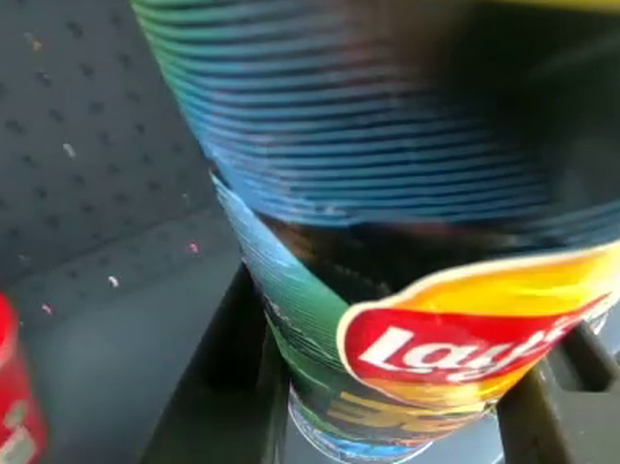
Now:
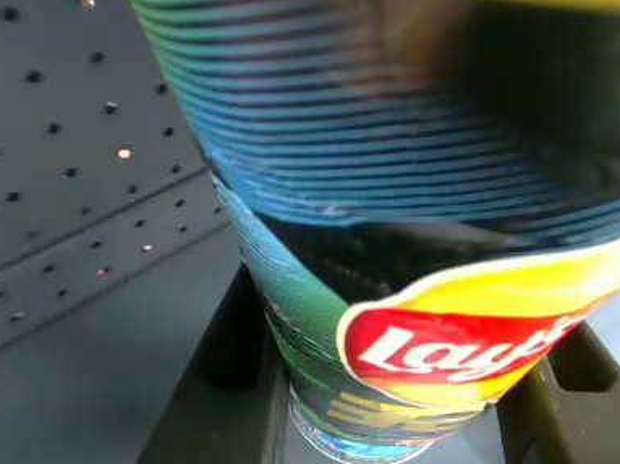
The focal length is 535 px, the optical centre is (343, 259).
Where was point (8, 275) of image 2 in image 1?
[141, 241]
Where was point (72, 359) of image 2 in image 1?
[170, 297]
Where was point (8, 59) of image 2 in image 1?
[160, 115]
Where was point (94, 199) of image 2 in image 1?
[191, 199]
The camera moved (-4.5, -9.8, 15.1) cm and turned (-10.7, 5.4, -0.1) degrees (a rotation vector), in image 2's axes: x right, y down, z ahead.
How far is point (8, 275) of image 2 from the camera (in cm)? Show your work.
Same point in image 1: (141, 241)
Lens distortion: small
Corrected for the turn = (141, 241) rotated by (10.7, -5.4, 0.1) degrees = (75, 136)
Disparity in y = 136 - 275 = -139 px
Pixels from centre = 136 - 259 = -123 px
Depth = (focal length · move down - pixels from centre · move ahead) / disparity = (535 · (-9.8) - (-123) · 15.1) / (-139) = (-5243 - (-1857.3)) / (-139) = -3385.7 / (-139) = 24.4 cm
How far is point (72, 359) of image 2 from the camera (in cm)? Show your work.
Same point in image 1: (170, 297)
Lens distortion: small
Corrected for the turn = (170, 297) rotated by (10.7, -5.4, 0.1) degrees = (111, 196)
Disparity in y = 196 - 359 = -163 px
Pixels from centre = 196 - 259 = -63 px
Depth = (focal length · move down - pixels from centre · move ahead) / disparity = (535 · (-9.8) - (-63) · 15.1) / (-163) = (-5243 - (-951.3)) / (-163) = -4291.7 / (-163) = 26.3 cm
